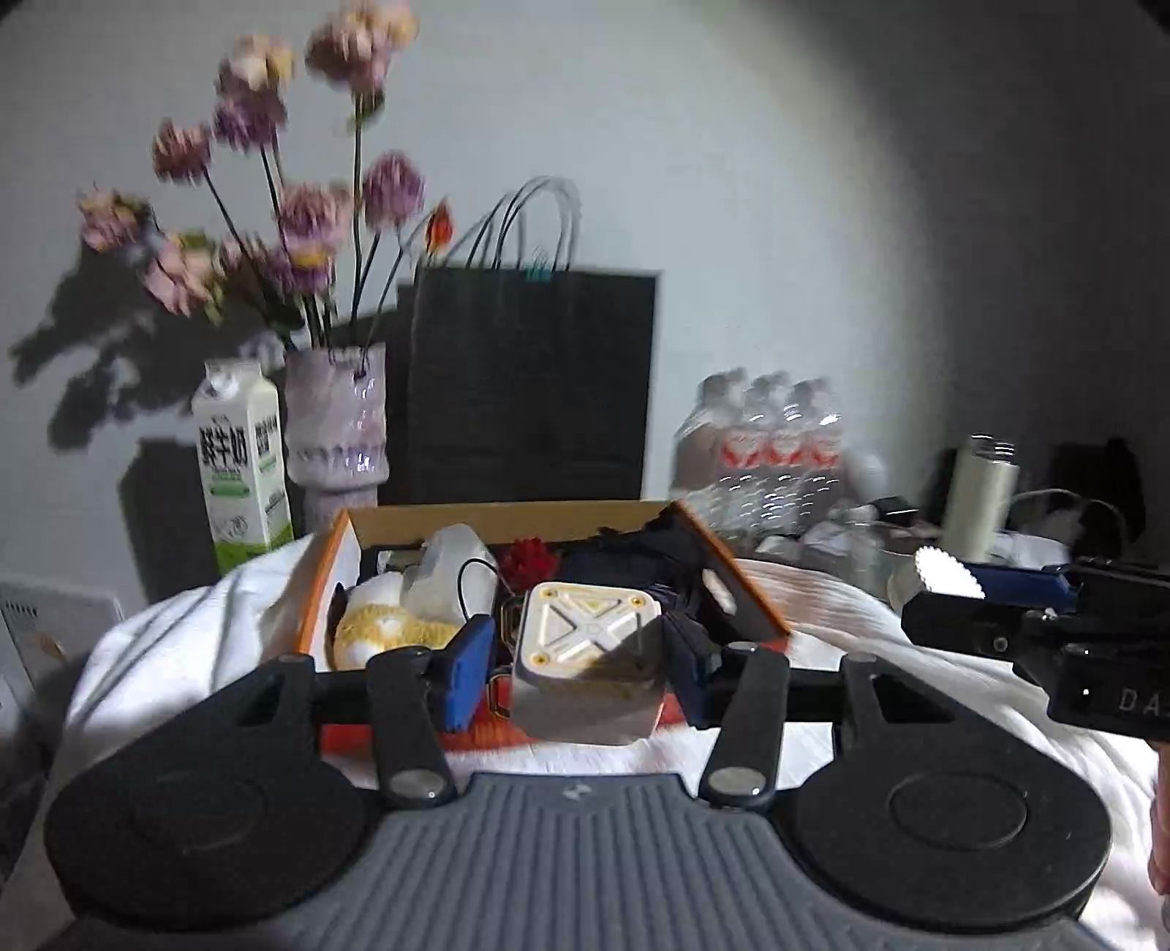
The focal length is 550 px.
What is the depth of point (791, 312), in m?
0.663
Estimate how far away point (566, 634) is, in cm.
13.9
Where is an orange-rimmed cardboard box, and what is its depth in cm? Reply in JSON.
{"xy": [739, 579], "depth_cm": 42.0}
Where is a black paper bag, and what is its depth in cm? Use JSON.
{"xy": [534, 388], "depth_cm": 55.4}
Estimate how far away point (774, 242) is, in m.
0.629
